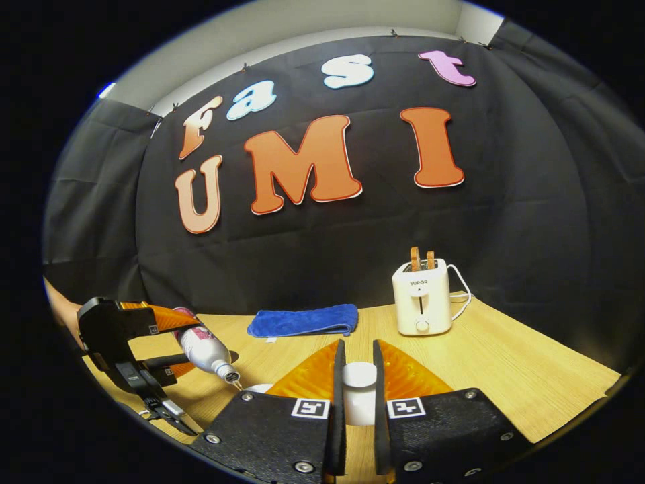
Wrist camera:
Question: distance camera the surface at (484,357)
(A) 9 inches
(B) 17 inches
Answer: A

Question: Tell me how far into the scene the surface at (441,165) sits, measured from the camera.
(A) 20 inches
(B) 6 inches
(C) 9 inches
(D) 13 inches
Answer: A

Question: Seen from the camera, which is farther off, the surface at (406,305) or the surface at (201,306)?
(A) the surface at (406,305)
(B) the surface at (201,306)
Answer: B

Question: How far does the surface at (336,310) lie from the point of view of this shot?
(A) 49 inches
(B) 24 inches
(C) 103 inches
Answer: B

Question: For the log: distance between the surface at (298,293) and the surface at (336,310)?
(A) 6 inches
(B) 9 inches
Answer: A

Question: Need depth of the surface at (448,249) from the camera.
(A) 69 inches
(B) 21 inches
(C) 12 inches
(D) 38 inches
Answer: B

